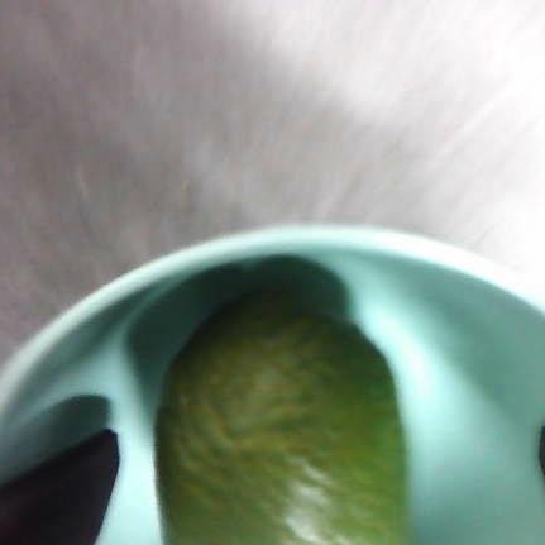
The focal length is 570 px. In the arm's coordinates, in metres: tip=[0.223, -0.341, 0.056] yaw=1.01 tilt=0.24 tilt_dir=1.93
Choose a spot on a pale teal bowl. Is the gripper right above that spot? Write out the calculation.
Pale teal bowl: pixel (474, 381)
Where the gripper would land: (336, 441)
Offset right in the image ≈ 0.038 m
Offset up in the image ≈ 0.006 m
Image right, in the arm's axes = (cos(yaw), sin(yaw)) = (cos(1.01), sin(1.01)) = (0.532, 0.847)
Image up, in the arm's axes = (-sin(yaw), cos(yaw)) = (-0.847, 0.532)
Move = offset right · image right + offset up · image up = 0.038 · (0.532, 0.847) + 0.006 · (-0.847, 0.532) = (0.015, 0.035) m
Target = tip + move = (0.223, -0.341) + (0.015, 0.035) = (0.238, -0.306) m
Length of the move = √(0.015² + 0.035²) = 0.038 m
Lined up (within 0.02 m)? 0.038 ≥ 0.02, so no
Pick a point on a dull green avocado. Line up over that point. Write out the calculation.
Dull green avocado: pixel (282, 469)
Where the gripper would land: (336, 441)
Offset right in the image ≈ -0.012 m
Offset up in the image ≈ 0.003 m
Image right, in the arm's axes = (cos(yaw), sin(yaw)) = (cos(1.01), sin(1.01)) = (0.532, 0.847)
Image up, in the arm's axes = (-sin(yaw), cos(yaw)) = (-0.847, 0.532)
Move = offset right · image right + offset up · image up = -0.012 · (0.532, 0.847) + 0.003 · (-0.847, 0.532) = (-0.009, -0.009) m
Target = tip + move = (0.223, -0.341) + (-0.009, -0.009) = (0.214, -0.350) m
Length of the move = √((-0.009)² + (-0.009)²) = 0.013 m
Lined up already (within 0.02 m)? 0.013 < 0.02, so yes
